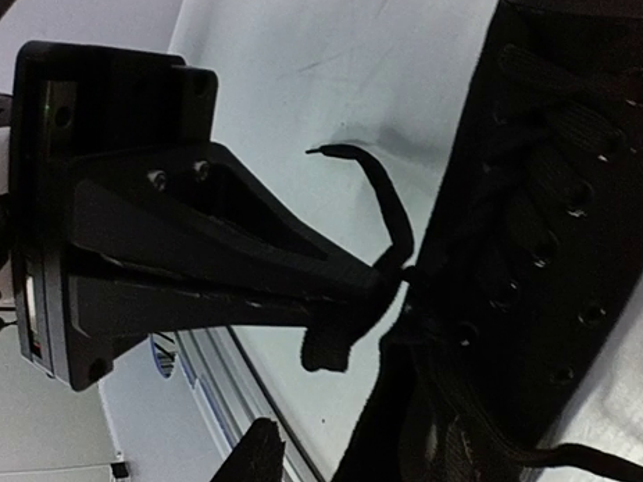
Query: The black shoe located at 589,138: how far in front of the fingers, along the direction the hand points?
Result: Around 4.7 cm
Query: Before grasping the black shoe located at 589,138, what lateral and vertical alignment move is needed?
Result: 5.6 cm right and 5.0 cm up
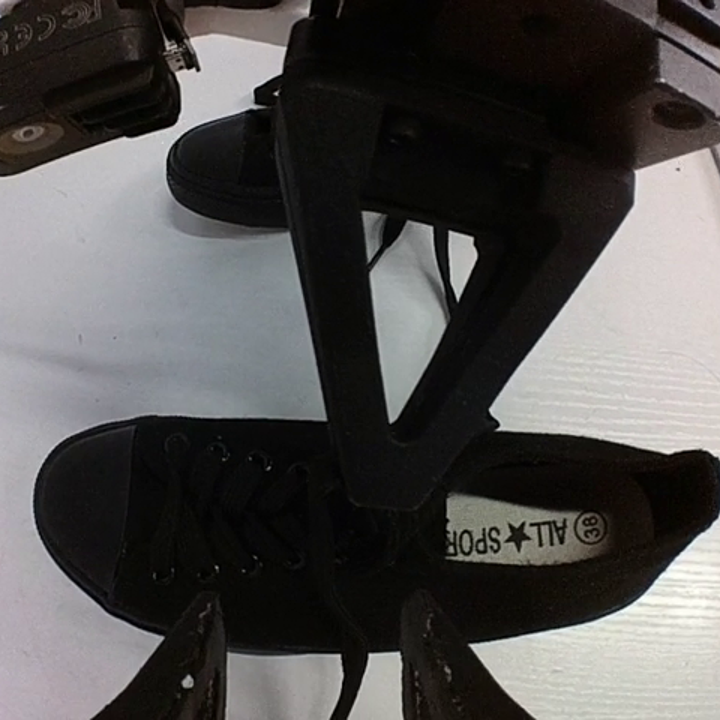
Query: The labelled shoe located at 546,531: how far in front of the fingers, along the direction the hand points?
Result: Around 5.8 cm
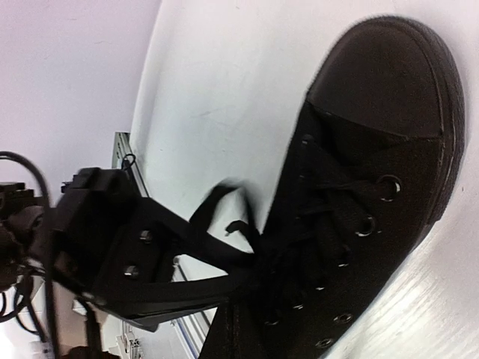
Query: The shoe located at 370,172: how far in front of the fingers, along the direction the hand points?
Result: Around 1.7 cm
